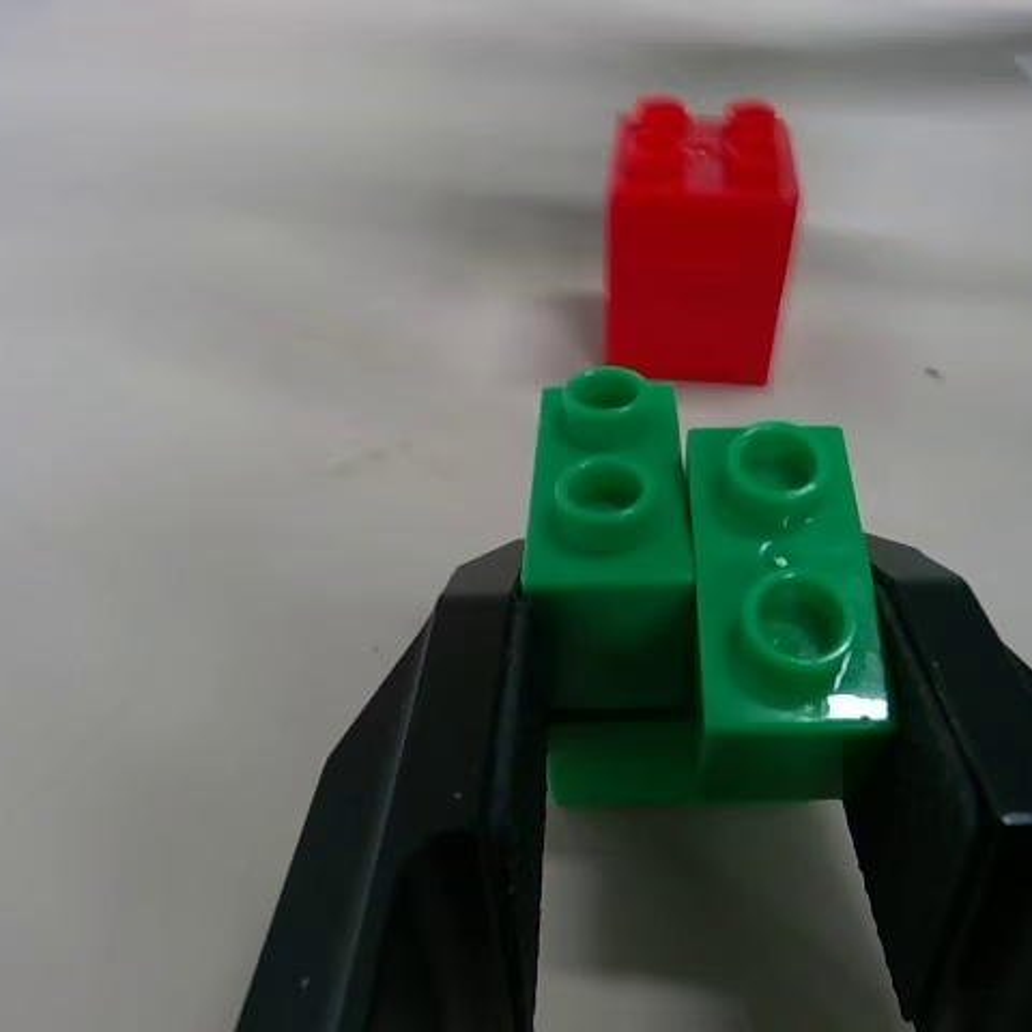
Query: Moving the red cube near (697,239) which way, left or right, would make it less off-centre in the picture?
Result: left
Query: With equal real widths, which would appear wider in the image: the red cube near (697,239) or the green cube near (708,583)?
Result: the green cube
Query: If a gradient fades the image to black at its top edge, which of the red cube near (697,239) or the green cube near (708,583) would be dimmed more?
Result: the red cube
